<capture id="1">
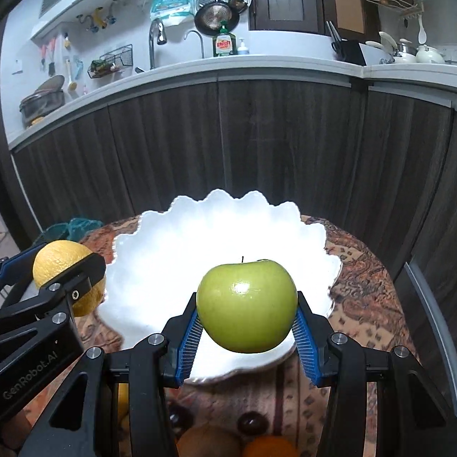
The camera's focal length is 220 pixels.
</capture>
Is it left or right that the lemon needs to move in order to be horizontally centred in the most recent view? right
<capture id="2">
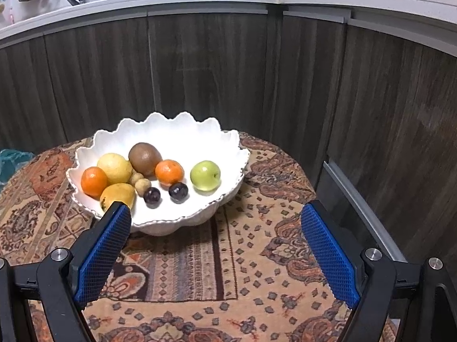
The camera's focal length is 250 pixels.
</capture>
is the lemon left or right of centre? left
